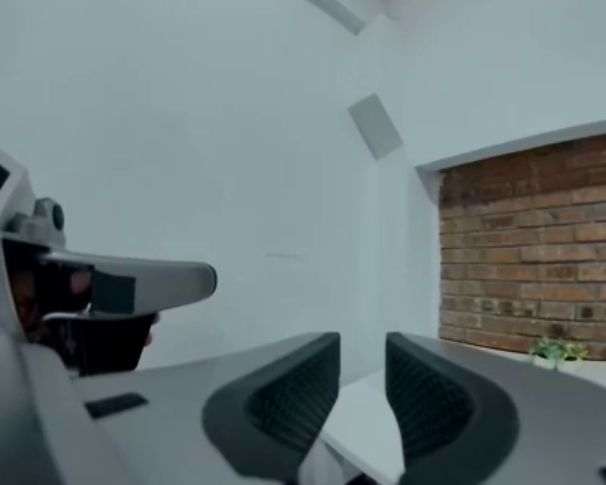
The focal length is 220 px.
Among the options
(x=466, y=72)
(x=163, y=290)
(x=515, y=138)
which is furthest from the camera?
(x=466, y=72)

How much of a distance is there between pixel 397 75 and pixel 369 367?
1.16 meters

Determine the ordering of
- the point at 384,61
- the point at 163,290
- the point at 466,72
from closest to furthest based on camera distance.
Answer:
the point at 163,290
the point at 466,72
the point at 384,61

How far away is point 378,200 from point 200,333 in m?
0.71

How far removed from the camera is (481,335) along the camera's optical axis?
59.4 centimetres

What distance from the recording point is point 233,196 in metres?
0.58

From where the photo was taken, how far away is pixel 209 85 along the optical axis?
541mm

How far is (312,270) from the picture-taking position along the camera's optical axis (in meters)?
0.68

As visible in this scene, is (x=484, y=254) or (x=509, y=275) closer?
(x=509, y=275)

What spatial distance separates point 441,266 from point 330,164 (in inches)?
22.40

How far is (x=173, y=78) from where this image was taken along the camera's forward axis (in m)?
0.49

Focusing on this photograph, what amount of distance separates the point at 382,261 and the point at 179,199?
2.127 ft

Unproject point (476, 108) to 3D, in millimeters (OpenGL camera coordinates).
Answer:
(539, 436, -506)

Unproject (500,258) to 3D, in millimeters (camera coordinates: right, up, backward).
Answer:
(640, -69, -561)

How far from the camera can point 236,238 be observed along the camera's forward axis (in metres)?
0.58

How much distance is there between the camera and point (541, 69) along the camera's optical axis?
306 millimetres

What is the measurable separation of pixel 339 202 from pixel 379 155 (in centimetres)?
28.4

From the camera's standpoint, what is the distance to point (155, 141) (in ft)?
1.59

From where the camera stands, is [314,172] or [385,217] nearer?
[314,172]

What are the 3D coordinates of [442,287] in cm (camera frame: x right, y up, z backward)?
(52.1, -18.3, -74.5)

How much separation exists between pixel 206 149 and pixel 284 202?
0.813 ft

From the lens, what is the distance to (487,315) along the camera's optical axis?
585 millimetres
